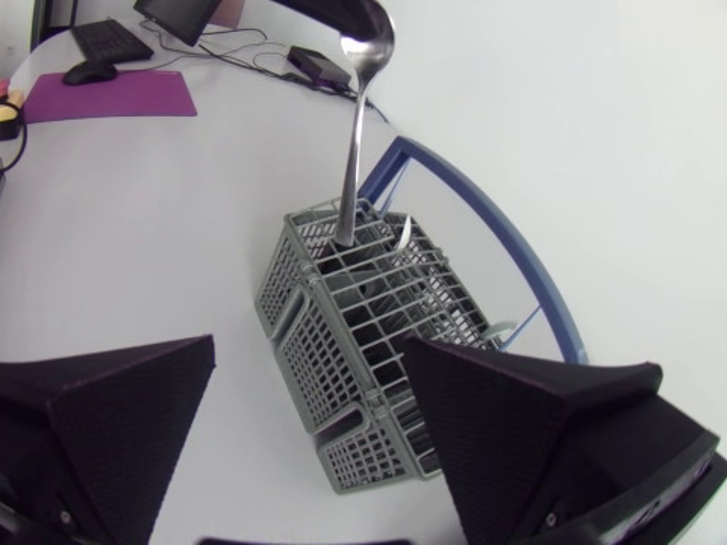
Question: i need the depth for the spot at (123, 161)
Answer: approximately 37.2 centimeters

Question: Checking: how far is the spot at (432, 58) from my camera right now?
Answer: approximately 78.0 centimeters

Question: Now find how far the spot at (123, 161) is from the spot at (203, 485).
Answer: approximately 41.7 centimeters

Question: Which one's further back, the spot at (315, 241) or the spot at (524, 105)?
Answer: the spot at (524, 105)

